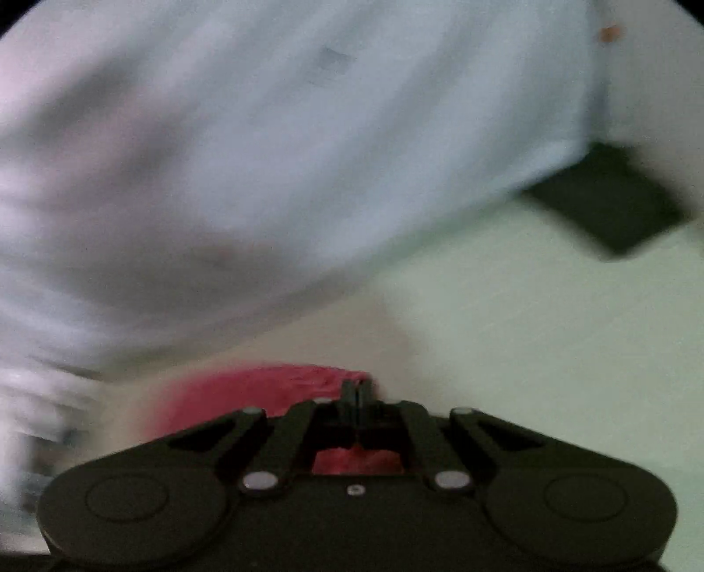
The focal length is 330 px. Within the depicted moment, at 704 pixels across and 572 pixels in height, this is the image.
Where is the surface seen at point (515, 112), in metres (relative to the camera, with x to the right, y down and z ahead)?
(0.236, -0.296, 0.400)

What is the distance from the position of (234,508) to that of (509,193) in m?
0.569

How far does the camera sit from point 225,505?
0.151 feet

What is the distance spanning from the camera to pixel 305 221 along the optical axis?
1.479 feet

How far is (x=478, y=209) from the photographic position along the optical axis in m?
0.493

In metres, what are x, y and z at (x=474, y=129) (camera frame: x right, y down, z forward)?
(0.166, -0.258, 0.411)

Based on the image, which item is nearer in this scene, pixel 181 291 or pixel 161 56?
pixel 161 56

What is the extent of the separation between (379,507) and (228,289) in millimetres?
490

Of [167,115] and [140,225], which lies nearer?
[167,115]

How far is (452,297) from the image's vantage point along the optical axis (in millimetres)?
384

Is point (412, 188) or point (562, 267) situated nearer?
point (562, 267)

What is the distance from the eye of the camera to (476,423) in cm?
8.2

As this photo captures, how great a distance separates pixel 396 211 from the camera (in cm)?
47.3

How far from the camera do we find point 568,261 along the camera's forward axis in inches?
13.78

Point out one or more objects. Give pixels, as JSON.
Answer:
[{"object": "red garment", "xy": [264, 390]}]

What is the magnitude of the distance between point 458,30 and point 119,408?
841 mm

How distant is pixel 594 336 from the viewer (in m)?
0.272

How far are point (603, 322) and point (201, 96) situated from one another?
52.7 cm
